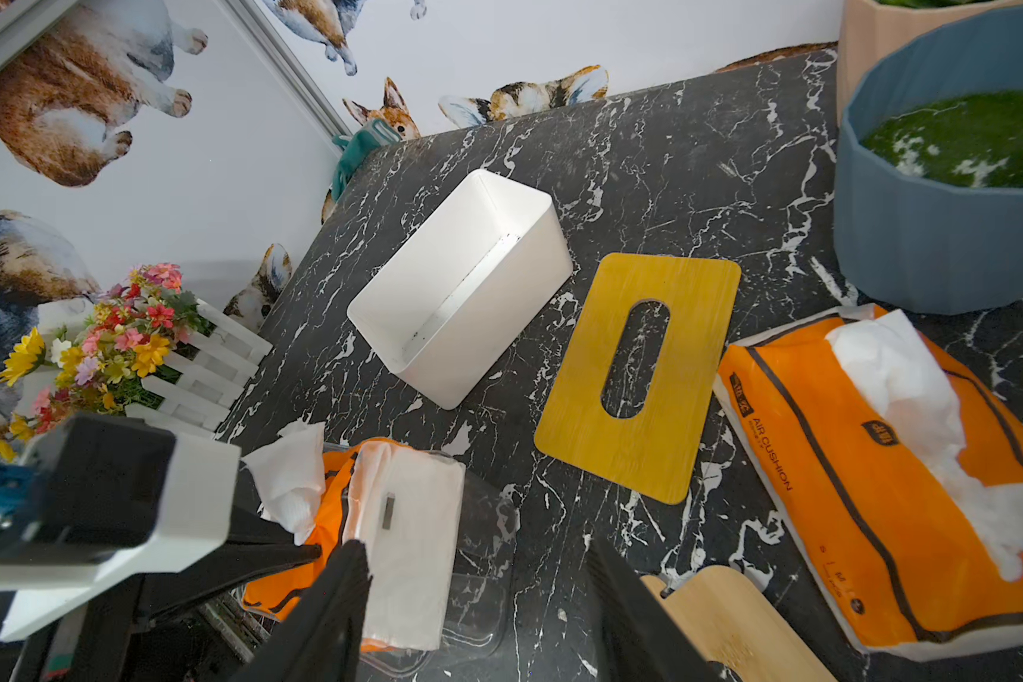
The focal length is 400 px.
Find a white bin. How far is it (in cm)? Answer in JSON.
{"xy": [484, 286], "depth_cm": 36.4}
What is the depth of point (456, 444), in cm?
40.2
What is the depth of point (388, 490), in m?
0.238
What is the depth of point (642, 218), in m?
0.434
